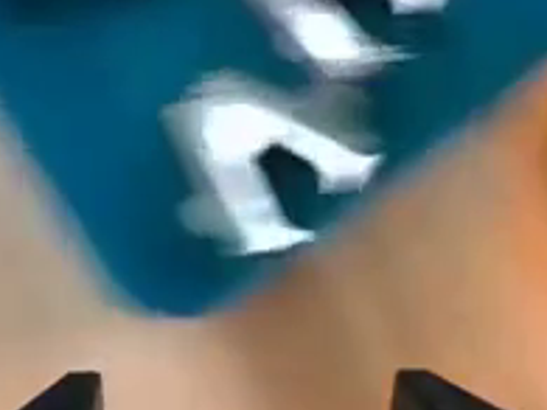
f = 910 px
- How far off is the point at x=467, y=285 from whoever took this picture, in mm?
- 258 millimetres
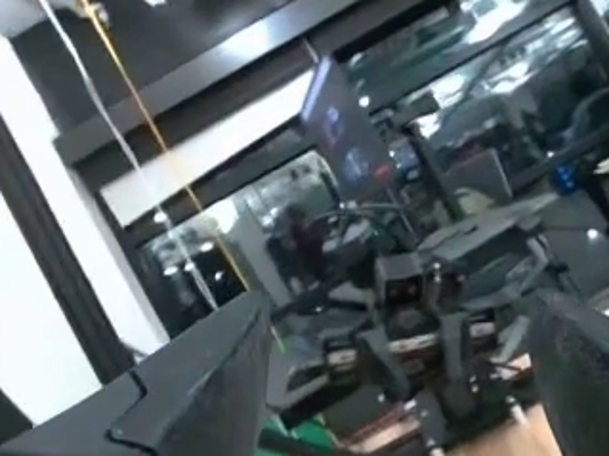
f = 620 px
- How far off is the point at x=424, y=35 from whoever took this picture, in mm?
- 3836 millimetres
